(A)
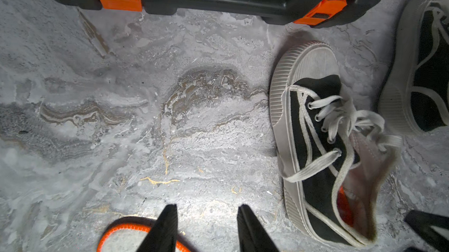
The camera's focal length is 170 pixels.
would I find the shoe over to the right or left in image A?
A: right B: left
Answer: A
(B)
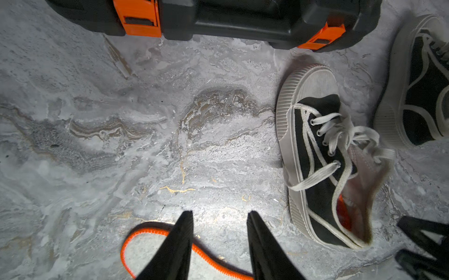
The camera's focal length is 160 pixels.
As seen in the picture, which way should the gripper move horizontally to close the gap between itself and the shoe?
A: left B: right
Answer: B
